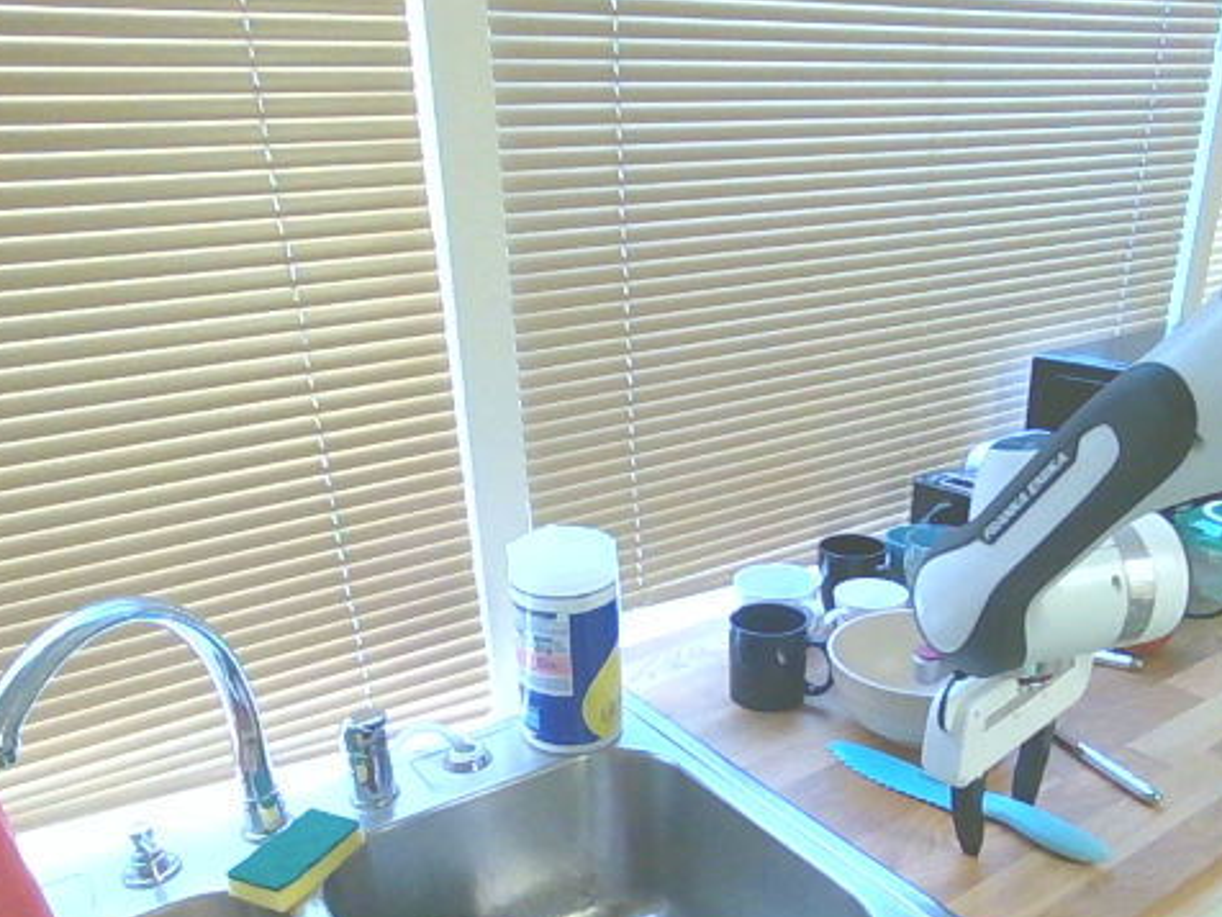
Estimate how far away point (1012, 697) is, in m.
0.80
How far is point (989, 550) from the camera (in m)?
0.61
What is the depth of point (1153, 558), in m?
0.65
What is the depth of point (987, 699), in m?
0.77
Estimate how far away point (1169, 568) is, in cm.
64.7
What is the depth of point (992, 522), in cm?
61.0
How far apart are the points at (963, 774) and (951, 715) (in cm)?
5.1
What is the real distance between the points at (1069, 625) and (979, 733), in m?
0.16
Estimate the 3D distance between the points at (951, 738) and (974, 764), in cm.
3.8
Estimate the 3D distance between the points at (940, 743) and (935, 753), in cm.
1.1
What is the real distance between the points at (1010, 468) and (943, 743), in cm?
21.0
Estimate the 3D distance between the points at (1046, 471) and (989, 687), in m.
0.25
